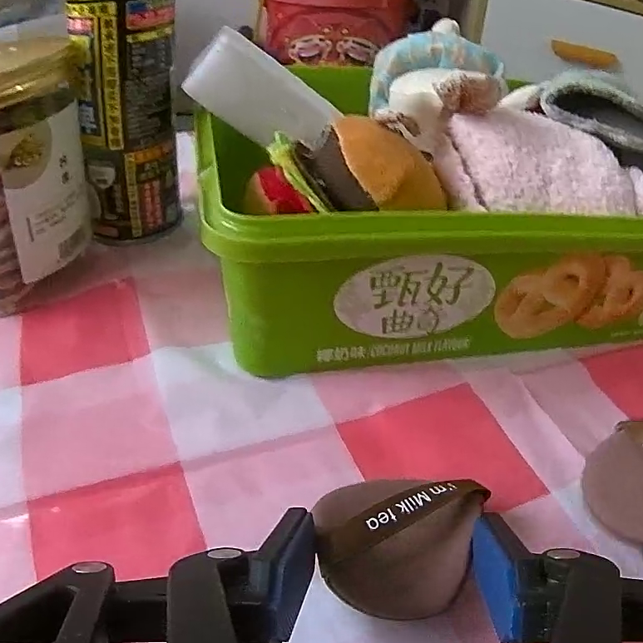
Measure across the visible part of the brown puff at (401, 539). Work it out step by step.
Physical size ≈ 3.5 cm
Edge pixels: (401, 479), (401, 620)
Apparent size = 620 - 479 = 141 px
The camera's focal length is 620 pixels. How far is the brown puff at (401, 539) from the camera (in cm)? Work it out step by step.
Depth = focal length * physical size / apparent size = 620 * 3.5 / 141 = 15.4 cm
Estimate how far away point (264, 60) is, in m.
0.24
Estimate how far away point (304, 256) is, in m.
0.19
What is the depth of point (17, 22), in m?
0.76
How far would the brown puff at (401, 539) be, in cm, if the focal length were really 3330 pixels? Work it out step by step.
Depth = focal length * physical size / apparent size = 3330 * 3.5 / 141 = 82.7 cm
